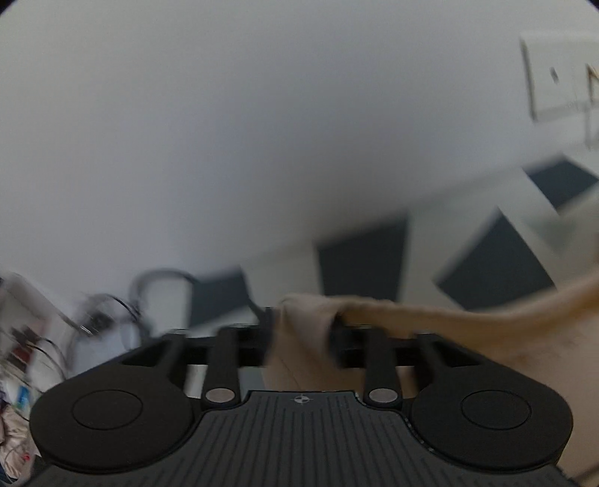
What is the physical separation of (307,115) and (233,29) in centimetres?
11.0

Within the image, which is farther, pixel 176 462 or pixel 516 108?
pixel 516 108

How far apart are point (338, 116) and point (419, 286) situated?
16.9 cm

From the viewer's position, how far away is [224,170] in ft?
0.904

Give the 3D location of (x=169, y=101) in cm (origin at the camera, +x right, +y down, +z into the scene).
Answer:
(-12.9, -14.2, 22.2)

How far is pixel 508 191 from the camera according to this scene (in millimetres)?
218

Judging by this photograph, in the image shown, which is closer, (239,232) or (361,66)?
(361,66)

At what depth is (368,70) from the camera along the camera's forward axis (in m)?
0.211

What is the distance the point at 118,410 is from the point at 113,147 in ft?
0.991

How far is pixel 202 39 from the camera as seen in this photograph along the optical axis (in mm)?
185

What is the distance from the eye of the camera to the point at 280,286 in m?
0.277

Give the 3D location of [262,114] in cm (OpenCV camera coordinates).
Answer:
(-3.6, -12.5, 23.9)

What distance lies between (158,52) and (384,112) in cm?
22.5

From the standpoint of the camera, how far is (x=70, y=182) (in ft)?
0.877

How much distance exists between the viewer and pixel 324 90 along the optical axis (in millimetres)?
224

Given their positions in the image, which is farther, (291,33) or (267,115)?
(267,115)

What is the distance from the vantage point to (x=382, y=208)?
28.8 cm
